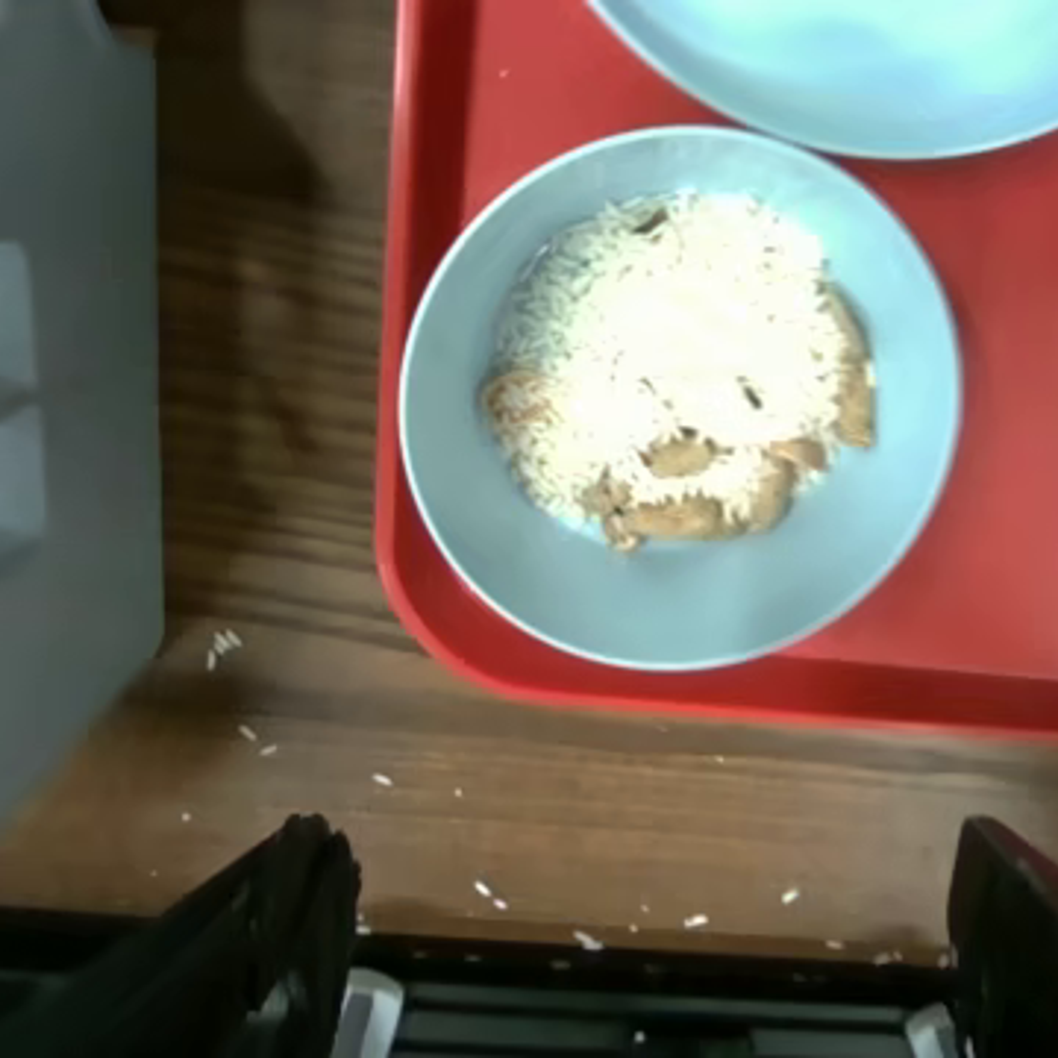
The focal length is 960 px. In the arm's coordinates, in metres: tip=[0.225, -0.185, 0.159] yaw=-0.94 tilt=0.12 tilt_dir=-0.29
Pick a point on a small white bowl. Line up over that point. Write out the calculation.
Small white bowl: pixel (683, 398)
Spot straight below the gripper: (590, 431)
Offset right in the image ≈ 0.023 m
Offset up in the image ≈ 0.009 m
Image right, in the arm's axes = (cos(yaw), sin(yaw)) = (cos(-0.94), sin(-0.94)) = (0.590, -0.808)
Image up, in the arm's axes = (-sin(yaw), cos(yaw)) = (0.808, 0.590)
Move = offset right × image right + offset up × image up = 0.023 × (0.590, -0.808) + 0.009 × (0.808, 0.590) = (0.021, -0.013) m
New position = tip + move = (0.225, -0.185) + (0.021, -0.013) = (0.246, -0.198) m
Length of the move = √(0.021² + (-0.013)²) = 0.025 m
Lined up before the move (within 0.02 m)? 0.025 ≥ 0.02, so no
